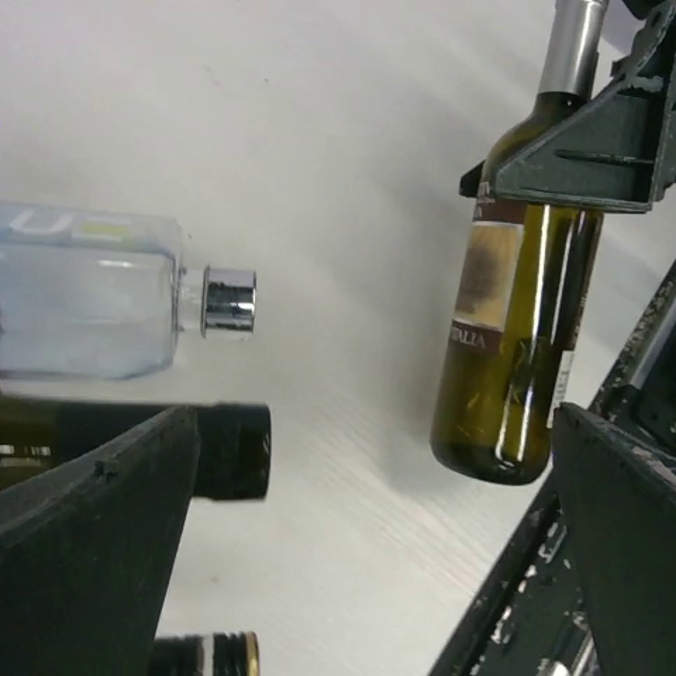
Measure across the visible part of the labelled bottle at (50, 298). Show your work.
Actual size ≈ 7.2 cm
Opposite edges: (42, 378), (61, 209)
Size in the image = √((61 − 42)² + (378 − 209)²) = 170 px
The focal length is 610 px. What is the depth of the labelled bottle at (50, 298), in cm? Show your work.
Distance = focal length × actual size / size in the image = 610 × 7.2 / 170 = 25.8 cm
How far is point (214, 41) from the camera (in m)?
0.487
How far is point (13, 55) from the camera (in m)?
0.437
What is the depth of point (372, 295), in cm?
45.4
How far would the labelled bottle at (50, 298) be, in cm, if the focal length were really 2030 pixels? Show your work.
Distance = focal length × actual size / size in the image = 2030 × 7.2 / 170 = 86.0 cm
